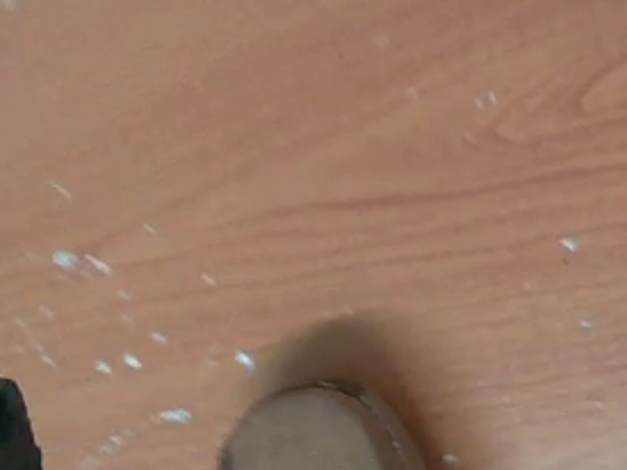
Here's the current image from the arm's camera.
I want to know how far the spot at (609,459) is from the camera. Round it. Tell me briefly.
Depth: 0.25 m.
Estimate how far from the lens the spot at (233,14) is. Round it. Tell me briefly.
Depth: 0.29 m.
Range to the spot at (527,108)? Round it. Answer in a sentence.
The depth is 0.25 m.
